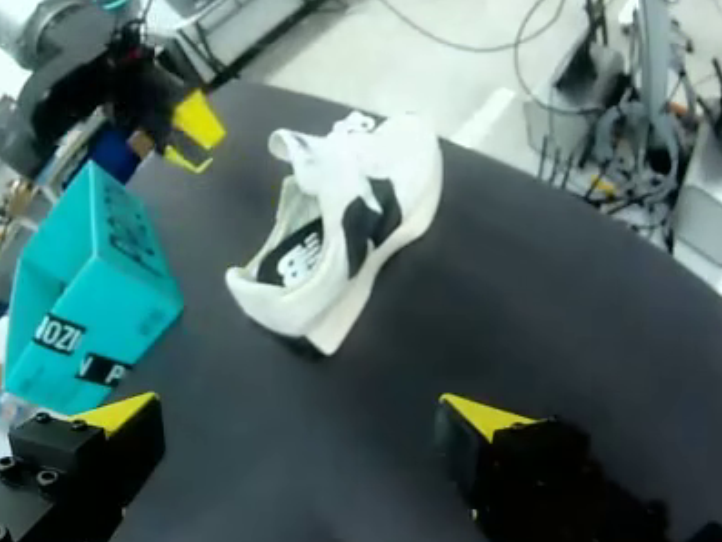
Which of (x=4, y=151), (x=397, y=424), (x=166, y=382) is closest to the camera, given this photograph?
(x=397, y=424)

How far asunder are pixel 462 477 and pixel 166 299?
47.7 centimetres

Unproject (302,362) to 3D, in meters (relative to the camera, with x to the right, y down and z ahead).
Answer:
(-0.057, 0.094, 0.380)

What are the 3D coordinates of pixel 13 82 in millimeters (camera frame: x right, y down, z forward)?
(-2518, -1416, 1703)

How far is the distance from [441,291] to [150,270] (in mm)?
397

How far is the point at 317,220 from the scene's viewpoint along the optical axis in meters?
0.357

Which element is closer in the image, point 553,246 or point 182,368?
point 553,246

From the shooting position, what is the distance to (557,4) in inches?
67.41

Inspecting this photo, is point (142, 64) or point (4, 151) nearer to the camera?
point (142, 64)

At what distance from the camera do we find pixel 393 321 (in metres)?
0.363

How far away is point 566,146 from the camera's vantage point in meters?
0.964

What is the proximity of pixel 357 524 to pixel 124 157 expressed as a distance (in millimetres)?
2792

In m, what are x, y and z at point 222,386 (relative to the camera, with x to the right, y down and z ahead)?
(-0.154, 0.134, 0.404)

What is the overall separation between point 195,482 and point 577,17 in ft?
8.351

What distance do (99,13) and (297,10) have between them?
3.444 metres

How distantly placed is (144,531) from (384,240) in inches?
17.50

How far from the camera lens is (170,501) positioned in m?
0.346

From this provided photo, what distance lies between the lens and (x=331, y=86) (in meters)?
2.163

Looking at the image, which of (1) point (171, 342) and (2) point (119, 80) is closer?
(2) point (119, 80)

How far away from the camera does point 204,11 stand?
2.075 metres

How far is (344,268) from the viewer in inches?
13.05

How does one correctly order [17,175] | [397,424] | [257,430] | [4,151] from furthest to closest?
[17,175] → [4,151] → [257,430] → [397,424]

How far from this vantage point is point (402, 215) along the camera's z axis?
360 millimetres
